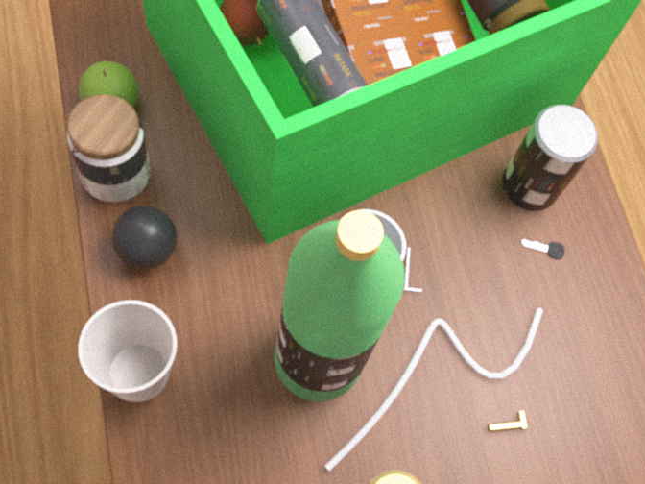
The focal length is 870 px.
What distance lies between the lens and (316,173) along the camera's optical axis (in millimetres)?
806

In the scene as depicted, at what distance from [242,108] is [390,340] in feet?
0.918

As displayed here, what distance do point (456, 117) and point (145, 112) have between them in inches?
13.32

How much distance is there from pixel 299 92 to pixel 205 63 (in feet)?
0.597

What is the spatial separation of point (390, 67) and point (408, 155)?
97 millimetres

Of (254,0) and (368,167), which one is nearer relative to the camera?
(368,167)

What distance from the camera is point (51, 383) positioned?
1.466 metres

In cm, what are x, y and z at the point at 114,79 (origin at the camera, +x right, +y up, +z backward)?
(-21.3, 16.7, -90.4)

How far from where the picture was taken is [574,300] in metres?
0.914

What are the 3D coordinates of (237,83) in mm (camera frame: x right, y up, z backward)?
(-72, 135, -743)

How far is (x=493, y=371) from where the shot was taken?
0.875m

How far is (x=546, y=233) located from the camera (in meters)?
0.942

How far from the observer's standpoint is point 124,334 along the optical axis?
2.698 ft

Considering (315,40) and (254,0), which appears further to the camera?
(254,0)

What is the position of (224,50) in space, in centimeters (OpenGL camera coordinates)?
(-8.3, 16.1, -73.8)

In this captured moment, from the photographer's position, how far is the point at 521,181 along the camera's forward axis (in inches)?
35.73

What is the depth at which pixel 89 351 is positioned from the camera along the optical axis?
776mm

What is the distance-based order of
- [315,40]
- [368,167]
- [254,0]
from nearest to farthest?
[315,40], [368,167], [254,0]

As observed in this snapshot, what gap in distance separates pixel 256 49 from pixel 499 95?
29.3 cm

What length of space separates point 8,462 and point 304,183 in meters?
0.868

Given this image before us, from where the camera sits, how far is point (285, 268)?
0.898 metres

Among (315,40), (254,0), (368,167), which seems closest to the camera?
(315,40)
